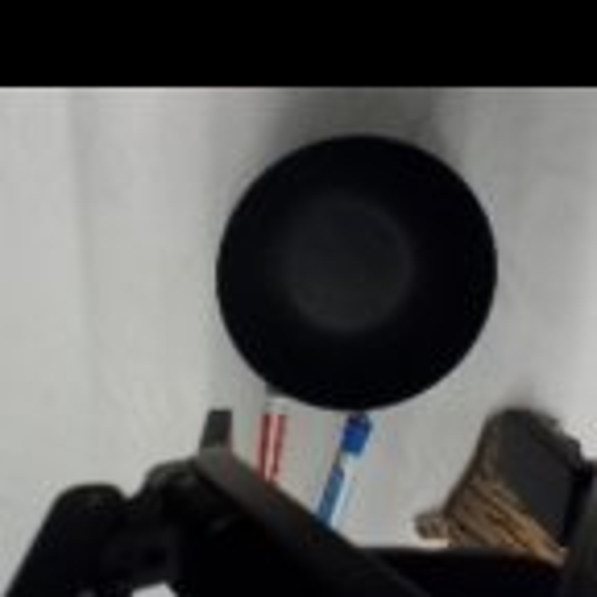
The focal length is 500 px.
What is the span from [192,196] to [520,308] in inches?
10.05

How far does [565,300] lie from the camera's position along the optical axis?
38.5 cm

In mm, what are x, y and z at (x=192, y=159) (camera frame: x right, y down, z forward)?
(-76, -98, 367)

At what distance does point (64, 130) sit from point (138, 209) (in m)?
0.074

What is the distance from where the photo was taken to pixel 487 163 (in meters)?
0.370

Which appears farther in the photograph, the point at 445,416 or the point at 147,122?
the point at 445,416

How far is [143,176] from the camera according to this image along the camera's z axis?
36.8 centimetres

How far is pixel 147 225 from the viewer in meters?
0.373

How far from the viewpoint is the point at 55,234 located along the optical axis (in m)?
0.373

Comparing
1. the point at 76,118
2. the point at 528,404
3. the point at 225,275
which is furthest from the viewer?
the point at 528,404

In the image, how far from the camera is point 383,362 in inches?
14.27

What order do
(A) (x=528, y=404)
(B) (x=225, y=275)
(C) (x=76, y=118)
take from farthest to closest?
(A) (x=528, y=404) → (C) (x=76, y=118) → (B) (x=225, y=275)

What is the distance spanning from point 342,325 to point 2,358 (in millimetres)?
272

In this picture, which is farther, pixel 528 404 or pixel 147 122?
pixel 528 404

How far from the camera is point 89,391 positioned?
391 mm

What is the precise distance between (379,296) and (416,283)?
28 mm

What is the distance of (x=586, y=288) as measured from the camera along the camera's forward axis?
383mm

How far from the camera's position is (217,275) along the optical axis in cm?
31.8

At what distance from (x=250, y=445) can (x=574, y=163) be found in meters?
0.314

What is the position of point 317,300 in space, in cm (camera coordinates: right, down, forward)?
(1.4, 0.2, 37.7)

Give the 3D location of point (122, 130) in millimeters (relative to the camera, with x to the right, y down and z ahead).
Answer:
(-125, -118, 363)

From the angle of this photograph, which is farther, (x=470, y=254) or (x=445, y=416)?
(x=445, y=416)

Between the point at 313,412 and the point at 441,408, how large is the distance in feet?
0.331
